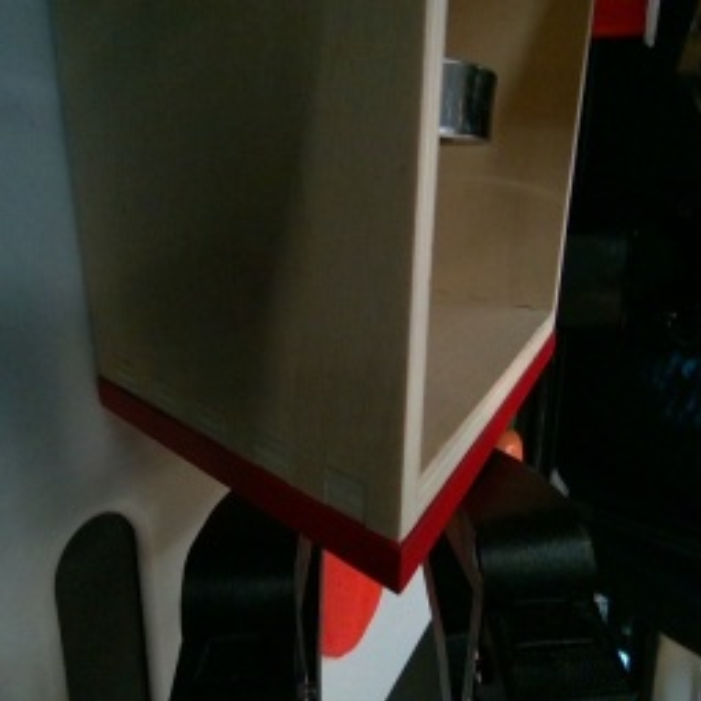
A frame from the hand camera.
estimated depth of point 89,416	4.2 in
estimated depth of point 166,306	3.2 in
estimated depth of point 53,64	3.6 in
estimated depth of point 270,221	2.5 in
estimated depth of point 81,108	3.5 in
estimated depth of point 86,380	4.1 in
